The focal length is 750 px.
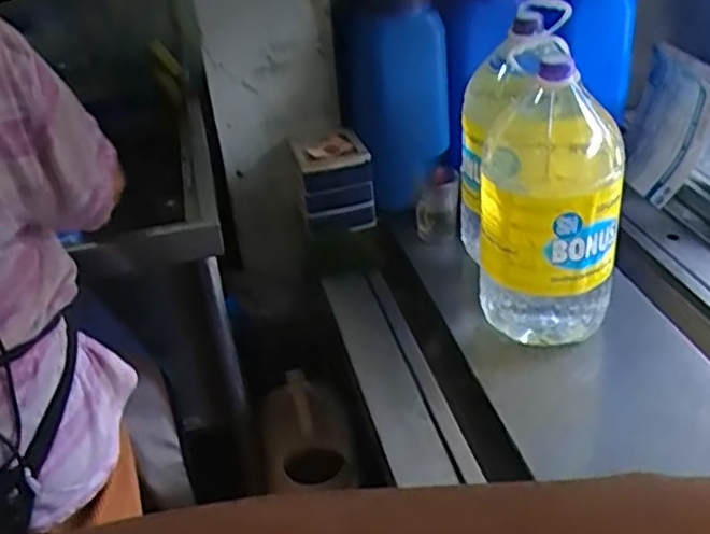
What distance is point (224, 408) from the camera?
138.0cm

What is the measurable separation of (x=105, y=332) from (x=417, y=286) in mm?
870

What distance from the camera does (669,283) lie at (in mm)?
1367

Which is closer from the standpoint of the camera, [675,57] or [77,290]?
[77,290]

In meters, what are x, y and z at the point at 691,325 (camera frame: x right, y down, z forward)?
(0.578, 0.101, 1.284)

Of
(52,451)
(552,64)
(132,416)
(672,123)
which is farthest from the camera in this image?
(672,123)

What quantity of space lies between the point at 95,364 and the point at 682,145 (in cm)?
127.4

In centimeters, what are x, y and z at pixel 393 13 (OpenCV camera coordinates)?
(7.5, -49.8, 146.9)

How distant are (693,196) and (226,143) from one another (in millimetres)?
1008

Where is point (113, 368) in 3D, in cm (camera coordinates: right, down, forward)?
(-33.2, 14.0, 102.6)

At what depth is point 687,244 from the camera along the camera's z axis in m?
1.508

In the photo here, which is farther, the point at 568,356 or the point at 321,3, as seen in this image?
the point at 321,3

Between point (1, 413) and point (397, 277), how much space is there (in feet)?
3.237

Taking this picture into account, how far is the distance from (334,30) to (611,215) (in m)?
0.801

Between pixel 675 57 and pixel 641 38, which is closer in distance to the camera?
pixel 675 57

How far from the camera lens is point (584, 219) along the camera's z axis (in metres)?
1.057

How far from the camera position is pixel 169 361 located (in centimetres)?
125.3

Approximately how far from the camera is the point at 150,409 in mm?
1196

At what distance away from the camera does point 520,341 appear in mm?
1230

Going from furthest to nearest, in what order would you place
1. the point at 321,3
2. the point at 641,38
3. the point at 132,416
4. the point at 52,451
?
the point at 641,38 > the point at 321,3 > the point at 132,416 > the point at 52,451

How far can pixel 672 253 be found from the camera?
145.9 centimetres

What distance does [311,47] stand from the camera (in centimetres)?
159.7

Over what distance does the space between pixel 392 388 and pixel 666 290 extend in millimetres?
535
